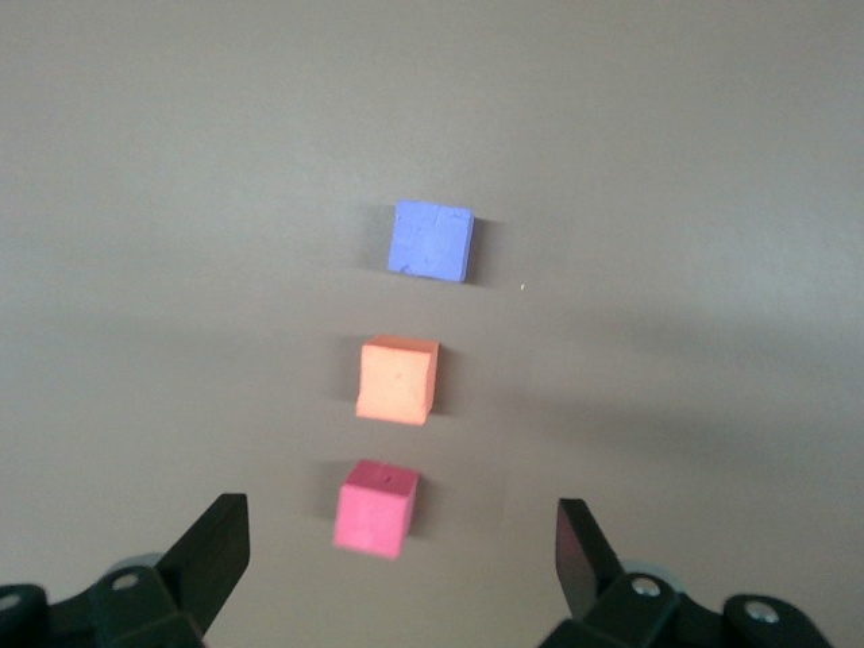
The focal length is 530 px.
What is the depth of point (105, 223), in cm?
51.8
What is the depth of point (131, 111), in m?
0.499
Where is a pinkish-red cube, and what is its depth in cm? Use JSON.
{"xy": [375, 509], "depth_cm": 46.2}
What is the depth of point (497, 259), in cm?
47.6
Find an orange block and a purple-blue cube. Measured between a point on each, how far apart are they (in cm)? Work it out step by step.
Orange block: pixel (400, 380), depth: about 44.1 cm
Purple-blue cube: pixel (434, 242), depth: about 42.5 cm
Difference across the image: about 11.7 cm
Depth difference = 44.1 - 42.5 = 1.6 cm
Total distance = sqrt(difference across the image^2 + depth difference^2) = sqrt(11.7^2 + 1.6^2) = 11.8 cm
